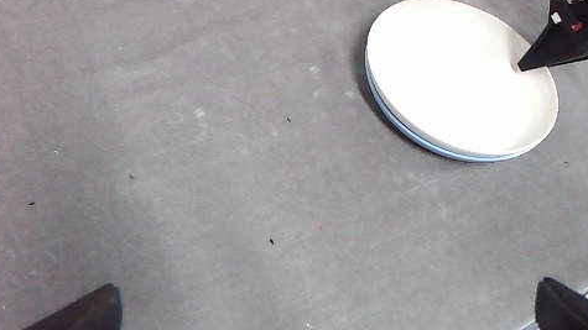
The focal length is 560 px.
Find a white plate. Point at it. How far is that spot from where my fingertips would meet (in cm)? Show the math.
Where the fingertips would meet: pixel (335, 297), depth ≈ 12.3 cm
White plate: pixel (447, 80), depth ≈ 57.8 cm
Ahead = object depth − fingertip depth = 57.8 − 12.3 = 45.5 cm
Right of the fingertips ≈ 11.8 cm
Down from the fingertips ≈ -11.4 cm
Distance = √(ahead² + right² + down²) = √(45.5² + 11.8² + (-11.4)²) = 48.4 cm
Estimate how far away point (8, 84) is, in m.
0.464
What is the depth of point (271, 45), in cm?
55.3
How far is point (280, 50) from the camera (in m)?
0.553
